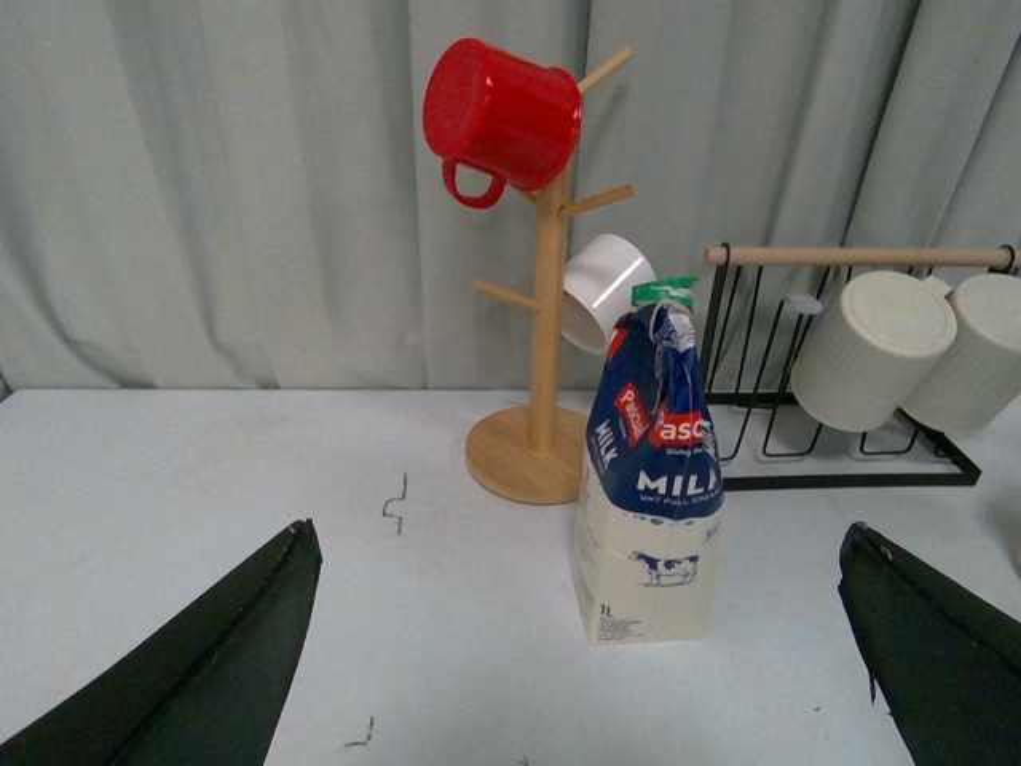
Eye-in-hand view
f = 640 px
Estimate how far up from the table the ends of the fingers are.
10.3 inches
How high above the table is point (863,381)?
4.4 inches
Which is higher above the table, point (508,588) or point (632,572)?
point (632,572)
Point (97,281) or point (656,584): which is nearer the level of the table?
point (656,584)
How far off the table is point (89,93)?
10.7 inches
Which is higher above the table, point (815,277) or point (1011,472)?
point (815,277)
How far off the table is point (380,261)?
5.6 inches
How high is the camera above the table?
13.1 inches
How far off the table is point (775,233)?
6.7 inches
